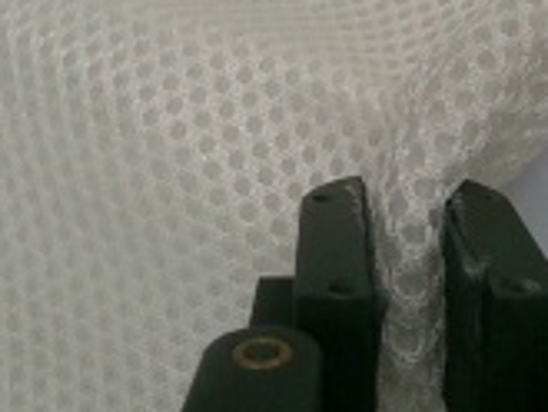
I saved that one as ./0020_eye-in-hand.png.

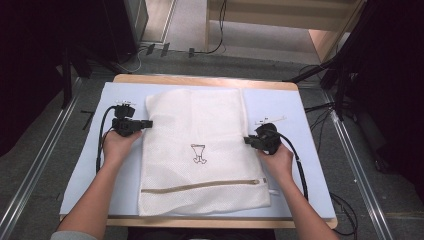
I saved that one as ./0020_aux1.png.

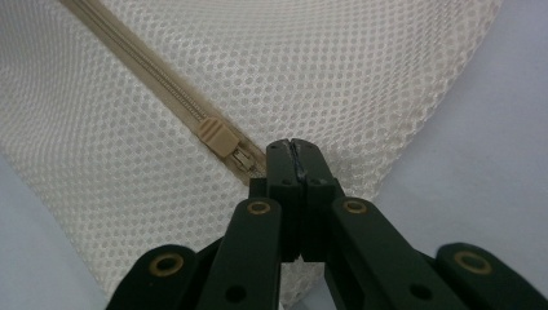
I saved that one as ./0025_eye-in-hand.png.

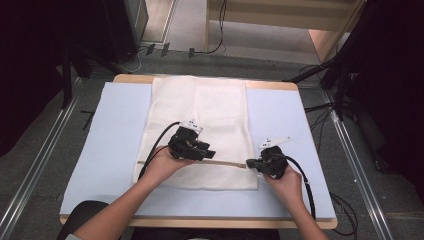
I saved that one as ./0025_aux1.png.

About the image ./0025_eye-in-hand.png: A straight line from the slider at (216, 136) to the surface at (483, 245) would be 10.1 cm long.
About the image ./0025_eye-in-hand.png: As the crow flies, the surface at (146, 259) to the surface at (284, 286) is 4.6 cm.
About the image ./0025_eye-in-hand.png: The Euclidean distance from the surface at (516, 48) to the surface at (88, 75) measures 18.5 cm.
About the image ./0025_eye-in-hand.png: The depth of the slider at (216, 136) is 10.1 cm.
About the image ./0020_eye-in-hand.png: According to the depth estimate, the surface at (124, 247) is 11.5 cm from the camera.
